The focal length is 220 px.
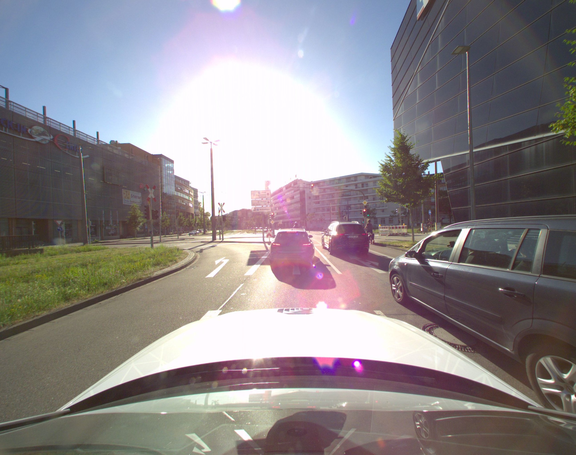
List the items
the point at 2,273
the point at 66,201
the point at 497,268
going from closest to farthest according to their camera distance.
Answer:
the point at 497,268
the point at 2,273
the point at 66,201

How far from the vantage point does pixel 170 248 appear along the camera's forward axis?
15435mm

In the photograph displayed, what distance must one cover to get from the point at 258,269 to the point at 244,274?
1.09 m

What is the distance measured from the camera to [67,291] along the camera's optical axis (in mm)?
5084

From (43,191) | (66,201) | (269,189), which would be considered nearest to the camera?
(269,189)

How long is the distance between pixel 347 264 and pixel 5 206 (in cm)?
5444

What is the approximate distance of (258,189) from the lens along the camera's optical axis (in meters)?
22.0

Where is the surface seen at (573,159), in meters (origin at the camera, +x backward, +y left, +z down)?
(-9.13, -11.91, -2.78)

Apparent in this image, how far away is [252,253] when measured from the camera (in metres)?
12.2

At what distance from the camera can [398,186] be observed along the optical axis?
44.5 ft

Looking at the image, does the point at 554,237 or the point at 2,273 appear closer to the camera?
the point at 554,237

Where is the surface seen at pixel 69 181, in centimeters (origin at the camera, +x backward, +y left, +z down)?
(-4429, 4570, -910)

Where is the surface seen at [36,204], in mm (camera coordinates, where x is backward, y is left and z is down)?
(-38036, 45053, -3784)

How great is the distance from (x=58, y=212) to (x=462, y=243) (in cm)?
6122

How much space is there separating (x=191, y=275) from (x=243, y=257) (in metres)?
3.75

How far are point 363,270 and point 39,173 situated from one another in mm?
58248

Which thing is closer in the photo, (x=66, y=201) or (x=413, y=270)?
(x=413, y=270)

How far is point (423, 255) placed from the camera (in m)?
3.73

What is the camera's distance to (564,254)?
5.92ft

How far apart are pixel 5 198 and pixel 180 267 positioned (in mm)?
48203

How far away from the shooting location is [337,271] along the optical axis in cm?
721

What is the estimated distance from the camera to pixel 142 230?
65.0 meters

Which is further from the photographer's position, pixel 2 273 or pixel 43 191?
pixel 43 191
